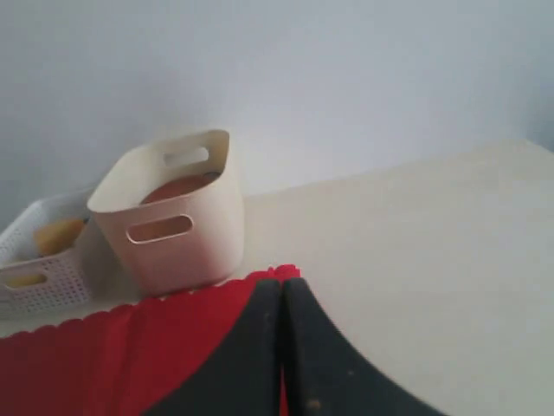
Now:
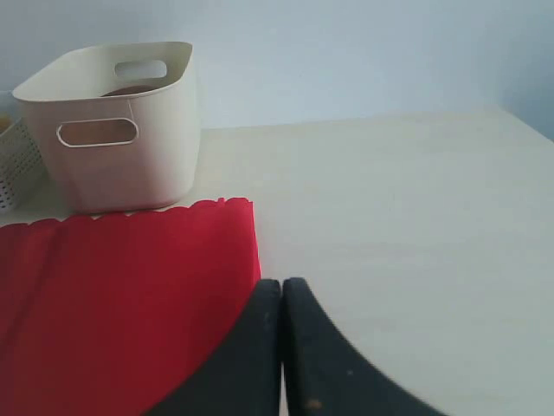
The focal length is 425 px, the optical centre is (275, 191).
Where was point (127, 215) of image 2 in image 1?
[190, 293]
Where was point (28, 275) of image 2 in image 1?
[116, 361]
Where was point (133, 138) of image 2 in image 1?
[190, 229]
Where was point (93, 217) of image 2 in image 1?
[161, 299]
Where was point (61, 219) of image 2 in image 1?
[135, 303]
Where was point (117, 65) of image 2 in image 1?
[165, 156]
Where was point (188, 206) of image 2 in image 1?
[242, 278]
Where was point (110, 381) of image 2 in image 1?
out of view
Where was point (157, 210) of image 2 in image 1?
[215, 285]
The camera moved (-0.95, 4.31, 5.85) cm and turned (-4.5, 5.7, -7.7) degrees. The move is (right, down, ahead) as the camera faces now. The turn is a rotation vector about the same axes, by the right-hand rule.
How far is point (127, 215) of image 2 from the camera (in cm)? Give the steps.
In image 1: (190, 293)
Lens distortion: small
With the camera's turn undone = (190, 293) rotated by (4.5, -5.7, 7.7) degrees = (136, 245)
Shift in y = 245 - 215 = 30 px
Pixels from centre = 245 - 191 = 54 px
Depth = (focal length × move down - pixels from centre × move ahead) / shift = (425 × 4.31 - 54 × 5.85) / 30 = (1831.75 - 315.9) / 30 = 1515.85 / 30 = 50.5 cm
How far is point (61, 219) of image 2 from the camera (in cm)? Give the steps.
In image 1: (135, 303)
Lens distortion: small
With the camera's turn undone = (135, 303) rotated by (4.5, -5.7, 7.7) degrees = (77, 249)
Shift in y = 249 - 219 = 30 px
Pixels from centre = 249 - 191 = 58 px
Depth = (focal length × move down - pixels from centre × move ahead) / shift = (425 × 4.31 - 58 × 5.85) / 30 = (1831.75 - 339.3) / 30 = 1492.45 / 30 = 49.7 cm
